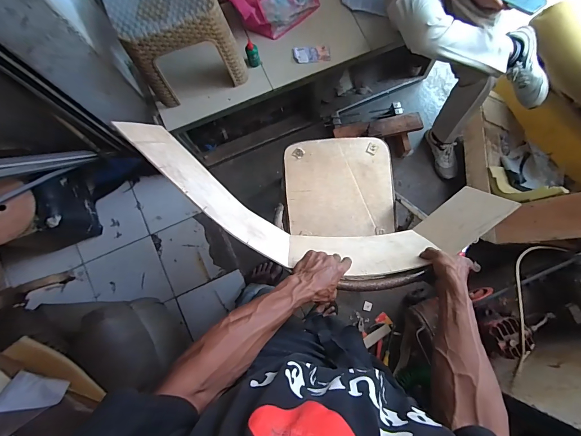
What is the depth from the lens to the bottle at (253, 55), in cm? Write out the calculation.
Opposite edges: (248, 40), (255, 67)
Physical span across the view ≈ 10.2 cm
Apparent span = √((255 - 248)² + (67 - 40)²) = 28 px
Focal length ≈ 320 px
Distance from the camera = focal length × physical span / apparent span = 320 × 10.2 / 28 = 116.6 cm
